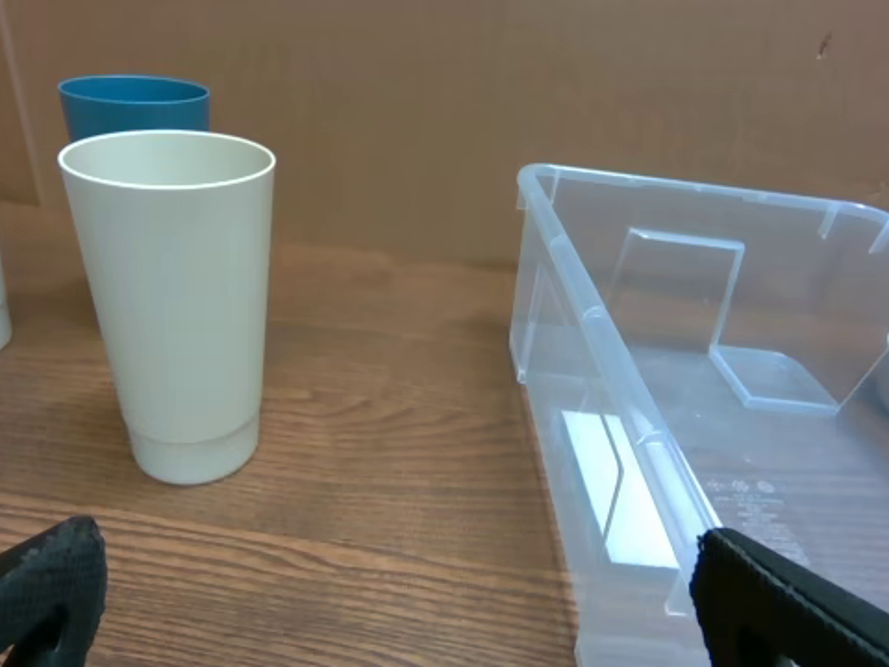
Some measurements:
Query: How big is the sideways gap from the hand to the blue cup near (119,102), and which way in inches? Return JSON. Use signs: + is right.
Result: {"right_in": -6}
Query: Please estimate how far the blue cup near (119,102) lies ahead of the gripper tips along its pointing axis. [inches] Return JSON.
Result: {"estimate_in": 12}
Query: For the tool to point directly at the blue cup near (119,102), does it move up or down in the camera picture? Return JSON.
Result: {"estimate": "up"}
